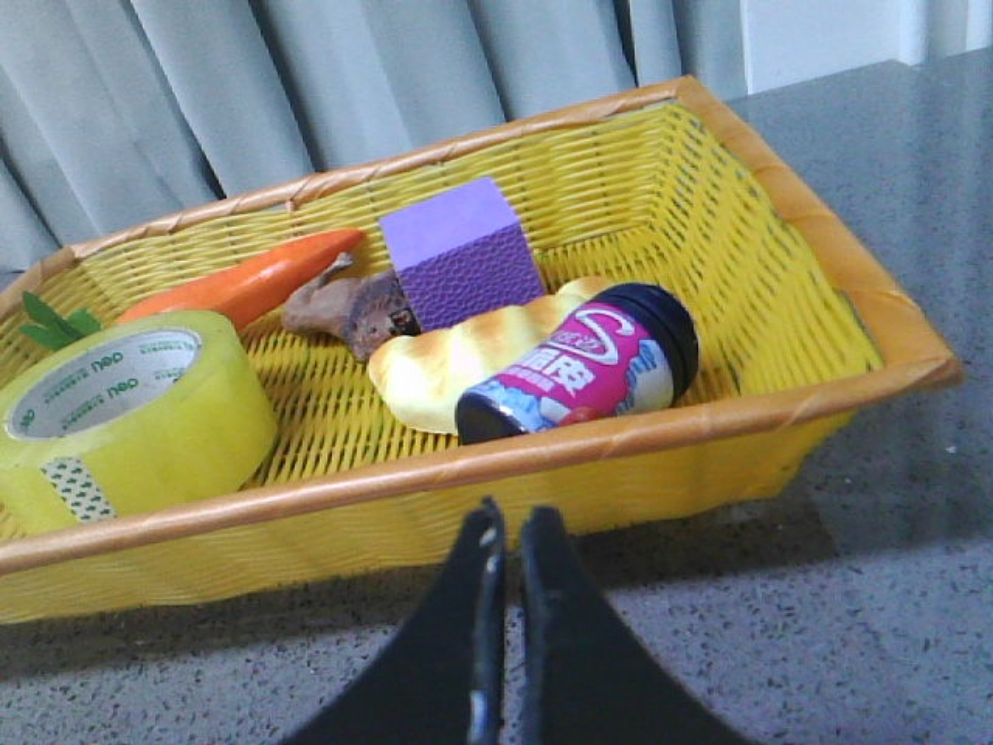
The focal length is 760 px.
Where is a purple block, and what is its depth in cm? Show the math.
Location: (463, 263)
Edges: (399, 280), (522, 233)
Apparent span = sqrt((522 - 399)^2 + (280 - 233)^2) = 132 px
Actual span: about 5.7 cm
Distance = focal length * actual span / apparent span = 760 * 5.7 / 132 = 32.8 cm
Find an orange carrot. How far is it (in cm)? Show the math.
Location: (256, 286)
Edges: (235, 265), (256, 317)
Apparent span = sqrt((256 - 235)^2 + (317 - 265)^2) = 56 px
Actual span: about 3.0 cm
Distance = focal length * actual span / apparent span = 760 * 3.0 / 56 = 40.7 cm
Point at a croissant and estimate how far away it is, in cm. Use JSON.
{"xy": [422, 373], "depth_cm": 30.0}
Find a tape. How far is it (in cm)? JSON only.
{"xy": [143, 418], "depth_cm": 28.9}
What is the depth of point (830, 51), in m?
0.582
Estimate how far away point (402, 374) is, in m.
0.307
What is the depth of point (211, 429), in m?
0.306
